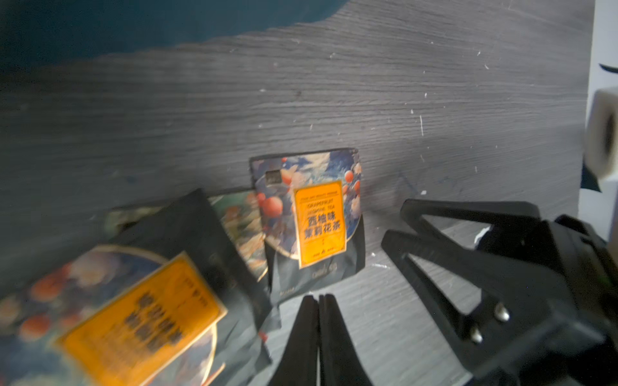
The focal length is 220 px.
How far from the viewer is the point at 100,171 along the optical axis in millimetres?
99

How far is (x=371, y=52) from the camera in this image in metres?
0.156

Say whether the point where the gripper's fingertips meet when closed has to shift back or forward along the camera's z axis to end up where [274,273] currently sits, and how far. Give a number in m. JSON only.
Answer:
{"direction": "forward", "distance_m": 0.045}

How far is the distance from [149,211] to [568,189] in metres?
0.538

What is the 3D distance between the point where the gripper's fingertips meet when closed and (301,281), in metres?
0.055

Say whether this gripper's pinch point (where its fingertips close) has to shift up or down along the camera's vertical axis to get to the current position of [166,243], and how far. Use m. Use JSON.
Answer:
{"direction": "up", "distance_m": 0.027}

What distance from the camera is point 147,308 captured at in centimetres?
9.2

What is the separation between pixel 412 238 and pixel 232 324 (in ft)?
0.345

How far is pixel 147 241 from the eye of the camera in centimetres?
9.3

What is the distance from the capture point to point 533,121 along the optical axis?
0.885 ft

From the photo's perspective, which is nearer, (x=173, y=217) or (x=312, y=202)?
(x=173, y=217)

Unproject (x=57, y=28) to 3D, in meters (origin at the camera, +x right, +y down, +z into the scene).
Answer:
(-0.104, -0.060, 0.088)

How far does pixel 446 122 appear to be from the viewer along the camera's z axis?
19.9cm

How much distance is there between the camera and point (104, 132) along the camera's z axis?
0.098 m

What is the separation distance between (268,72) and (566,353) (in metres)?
0.185

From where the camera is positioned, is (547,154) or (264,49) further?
(547,154)

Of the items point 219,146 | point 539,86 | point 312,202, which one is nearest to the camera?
point 219,146

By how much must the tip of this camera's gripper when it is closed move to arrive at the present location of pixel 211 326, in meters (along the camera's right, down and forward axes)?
(-0.049, 0.013, 0.010)

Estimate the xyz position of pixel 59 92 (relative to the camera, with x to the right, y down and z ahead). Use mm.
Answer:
(-107, -37, 91)

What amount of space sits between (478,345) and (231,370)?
0.126 metres

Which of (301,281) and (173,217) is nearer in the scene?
(173,217)

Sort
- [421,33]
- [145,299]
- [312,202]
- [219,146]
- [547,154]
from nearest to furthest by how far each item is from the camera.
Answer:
[145,299] < [219,146] < [312,202] < [421,33] < [547,154]

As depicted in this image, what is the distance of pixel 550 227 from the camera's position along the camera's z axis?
0.360ft

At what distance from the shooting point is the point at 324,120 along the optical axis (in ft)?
0.477

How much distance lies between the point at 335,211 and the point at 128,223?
0.116 meters

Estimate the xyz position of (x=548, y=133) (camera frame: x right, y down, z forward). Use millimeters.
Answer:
(318, -68, 291)

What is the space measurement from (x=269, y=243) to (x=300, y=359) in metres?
0.081
